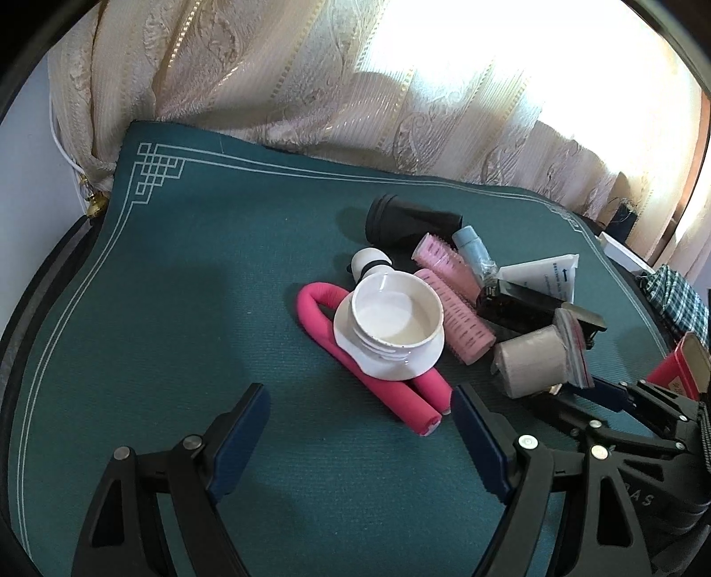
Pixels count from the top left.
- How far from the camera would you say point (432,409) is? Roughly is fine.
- about 0.13 m
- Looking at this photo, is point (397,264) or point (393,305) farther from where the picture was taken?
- point (397,264)
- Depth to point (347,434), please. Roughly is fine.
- about 0.13 m
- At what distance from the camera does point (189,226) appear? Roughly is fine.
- about 0.24 m
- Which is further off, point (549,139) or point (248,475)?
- point (549,139)
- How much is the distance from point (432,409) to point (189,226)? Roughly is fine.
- about 0.28 m
